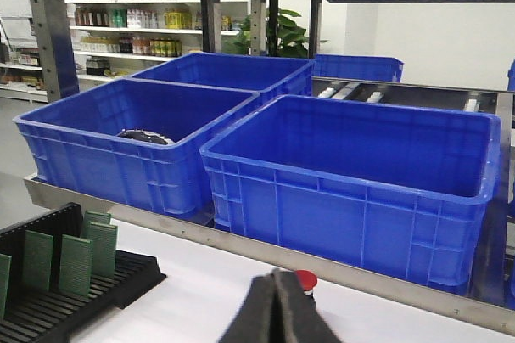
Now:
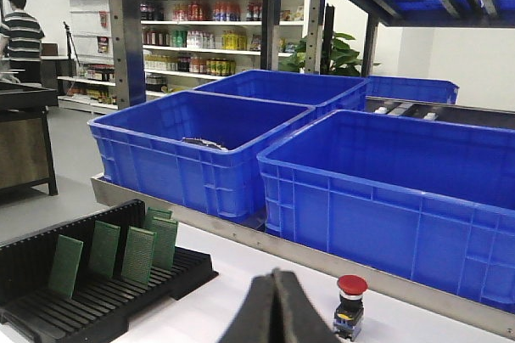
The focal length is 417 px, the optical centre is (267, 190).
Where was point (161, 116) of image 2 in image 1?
[97, 107]
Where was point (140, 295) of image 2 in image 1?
[79, 309]
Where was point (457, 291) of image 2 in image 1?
[406, 276]
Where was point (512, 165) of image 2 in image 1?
[453, 145]
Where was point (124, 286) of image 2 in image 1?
[62, 300]
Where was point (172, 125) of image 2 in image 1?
[111, 116]
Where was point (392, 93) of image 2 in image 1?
[339, 72]
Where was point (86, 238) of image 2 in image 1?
[16, 252]
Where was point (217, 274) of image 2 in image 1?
[165, 277]
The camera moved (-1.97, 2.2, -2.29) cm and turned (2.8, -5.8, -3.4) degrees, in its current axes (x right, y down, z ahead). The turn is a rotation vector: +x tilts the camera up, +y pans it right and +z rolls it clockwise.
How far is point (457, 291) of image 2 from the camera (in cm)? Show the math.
In image 1: (406, 276)
Lens distortion: small
With the camera's turn undone = (406, 276) rotated by (-2.8, 5.8, 3.4) degrees = (450, 311)
Disparity in y = 311 - 291 = 20 px
Pixels from centre = 311 - 190 = 121 px
Depth = (focal length × move down - pixels from centre × move ahead) / disparity = (417 × 2.2 - 121 × (-2.29)) / 20 = (917.4 - (-277.09)) / 20 = 1194.49 / 20 = 59.7 cm
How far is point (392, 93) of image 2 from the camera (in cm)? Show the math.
In image 1: (339, 72)
Lens distortion: small
With the camera's turn undone = (339, 72) rotated by (-2.8, 5.8, 3.4) degrees = (389, 97)
Disparity in y = 97 - 93 = 4 px, too small to triangulate
Estimated depth ≈ 211.9 cm
